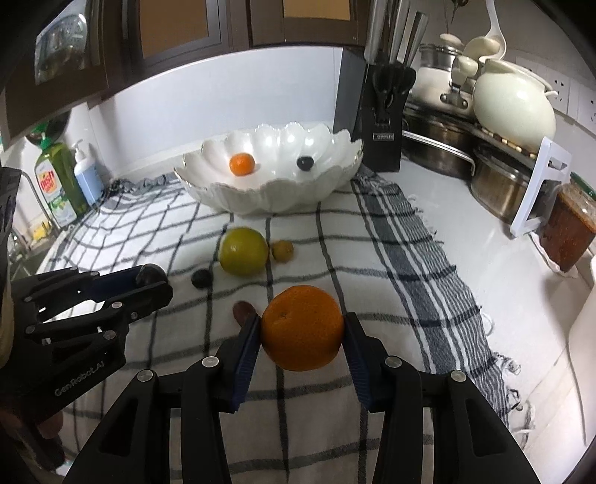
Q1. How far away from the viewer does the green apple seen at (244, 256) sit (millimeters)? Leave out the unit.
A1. 198

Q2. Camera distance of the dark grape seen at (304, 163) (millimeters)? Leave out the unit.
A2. 360

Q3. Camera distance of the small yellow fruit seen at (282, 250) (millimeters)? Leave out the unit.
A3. 226

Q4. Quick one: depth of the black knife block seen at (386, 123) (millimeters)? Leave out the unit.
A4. 324

